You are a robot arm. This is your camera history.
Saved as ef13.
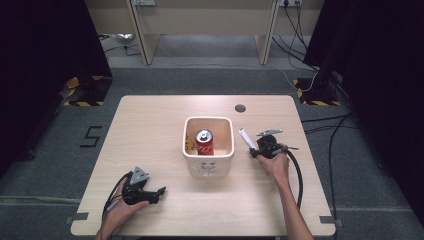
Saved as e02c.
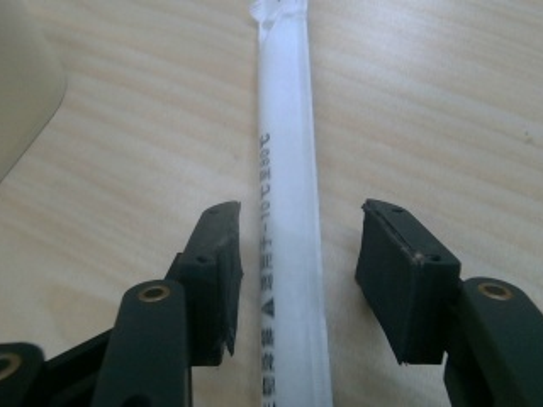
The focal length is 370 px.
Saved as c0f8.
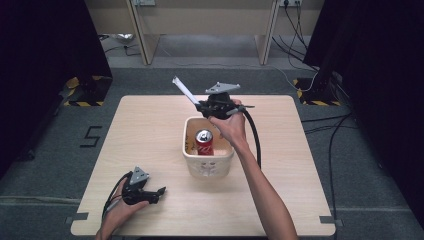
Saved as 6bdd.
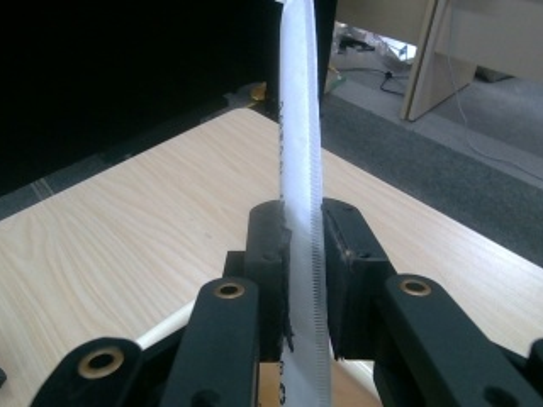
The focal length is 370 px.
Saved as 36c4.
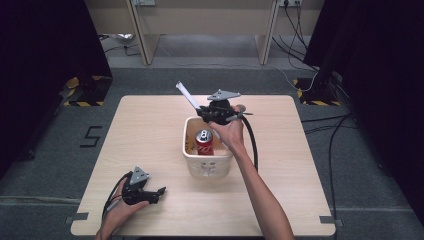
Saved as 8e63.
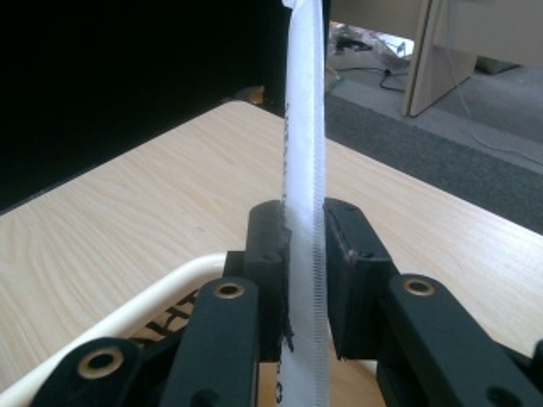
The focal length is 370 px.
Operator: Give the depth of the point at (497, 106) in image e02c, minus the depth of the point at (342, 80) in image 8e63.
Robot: -74.3 inches
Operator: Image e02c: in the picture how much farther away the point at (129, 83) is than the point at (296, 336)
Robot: Approximately 2.2 inches
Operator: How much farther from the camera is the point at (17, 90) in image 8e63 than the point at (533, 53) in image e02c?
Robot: 21.7 inches
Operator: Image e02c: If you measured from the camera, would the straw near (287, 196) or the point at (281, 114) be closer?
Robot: The straw near (287, 196)
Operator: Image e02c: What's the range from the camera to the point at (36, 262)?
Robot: Approximately 4.4 inches
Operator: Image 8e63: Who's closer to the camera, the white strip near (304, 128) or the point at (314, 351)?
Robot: The point at (314, 351)
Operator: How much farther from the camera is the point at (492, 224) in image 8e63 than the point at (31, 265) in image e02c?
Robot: 9.4 inches
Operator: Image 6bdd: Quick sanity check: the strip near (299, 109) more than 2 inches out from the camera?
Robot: Yes
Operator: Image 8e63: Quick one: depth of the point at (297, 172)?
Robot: Approximately 4.2 inches
